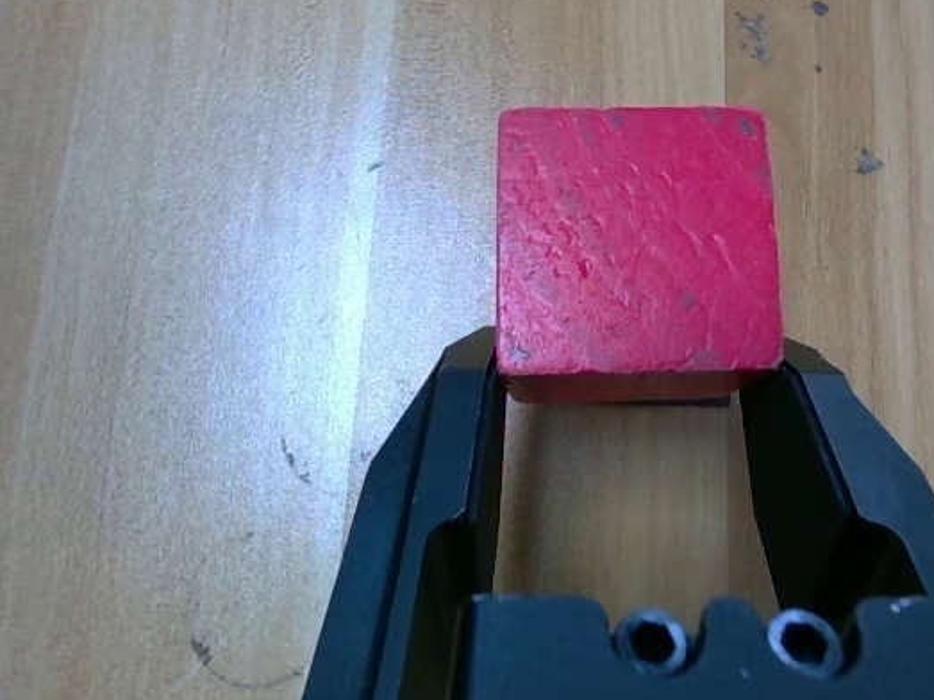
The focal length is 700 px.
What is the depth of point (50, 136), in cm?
15.5
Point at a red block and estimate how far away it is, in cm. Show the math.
Location: (640, 286)
Edges: (498, 256), (777, 253)
Apparent span = sqrt((777 - 498)**2 + (256 - 253)**2) = 279 px
Actual span ~ 3.9 cm
Depth = focal length * actual span / apparent span = 700 * 3.9 / 279 = 9.8 cm
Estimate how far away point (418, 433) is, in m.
0.09
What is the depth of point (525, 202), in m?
0.10
